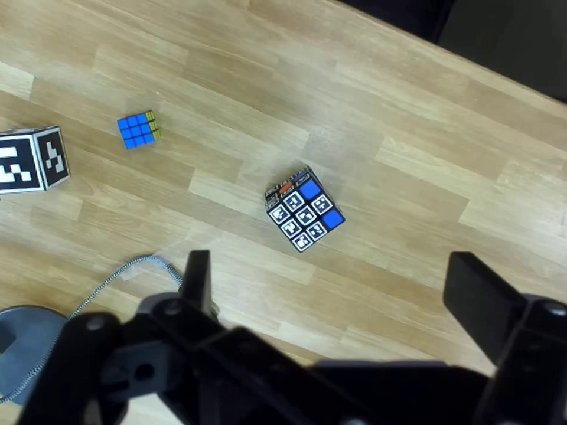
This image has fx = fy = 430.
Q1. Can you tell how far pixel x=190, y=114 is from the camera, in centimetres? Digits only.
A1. 43.3

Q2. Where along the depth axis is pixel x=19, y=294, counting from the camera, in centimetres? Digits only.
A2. 48.2

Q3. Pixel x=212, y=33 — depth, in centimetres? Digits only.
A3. 41.0

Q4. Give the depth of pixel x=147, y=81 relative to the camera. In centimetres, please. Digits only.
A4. 42.1

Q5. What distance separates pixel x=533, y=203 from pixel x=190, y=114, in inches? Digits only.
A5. 14.5

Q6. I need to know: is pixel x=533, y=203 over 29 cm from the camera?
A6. yes

